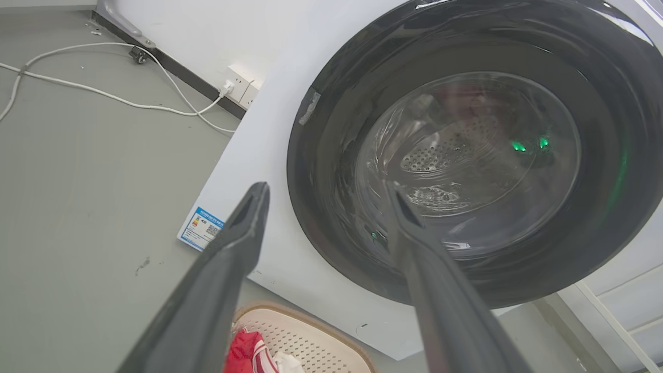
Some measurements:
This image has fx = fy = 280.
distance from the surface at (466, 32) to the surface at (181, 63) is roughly 1100 millimetres
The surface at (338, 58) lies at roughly 336 millimetres from the camera.
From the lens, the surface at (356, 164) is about 448 millimetres away.
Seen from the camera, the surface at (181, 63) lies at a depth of 1061 millimetres.
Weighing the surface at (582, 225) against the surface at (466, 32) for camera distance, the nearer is the surface at (466, 32).
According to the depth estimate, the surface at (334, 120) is 385 millimetres from the camera.
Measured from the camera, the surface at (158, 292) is 550 millimetres away.
